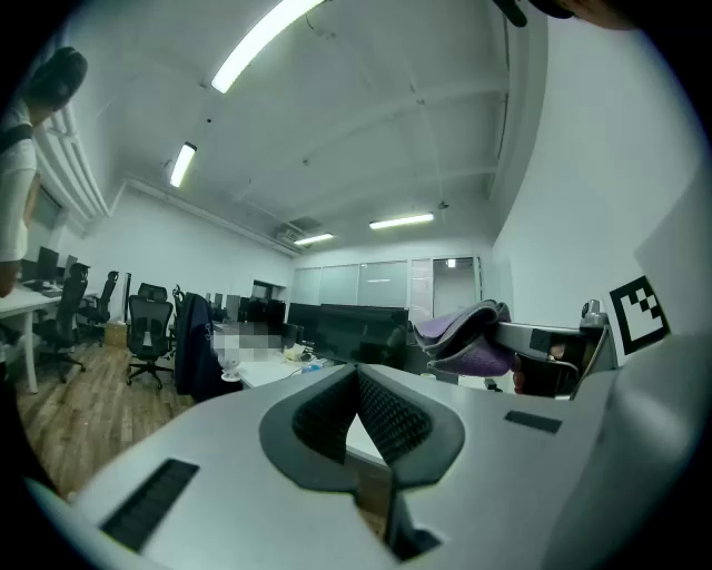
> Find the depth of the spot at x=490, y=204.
About 3048 mm.
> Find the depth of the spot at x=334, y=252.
About 4928 mm.
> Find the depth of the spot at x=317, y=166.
About 2742 mm.
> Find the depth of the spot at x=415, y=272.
About 3695 mm.
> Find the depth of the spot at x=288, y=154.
About 2409 mm.
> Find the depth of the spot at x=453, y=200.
About 3479 mm.
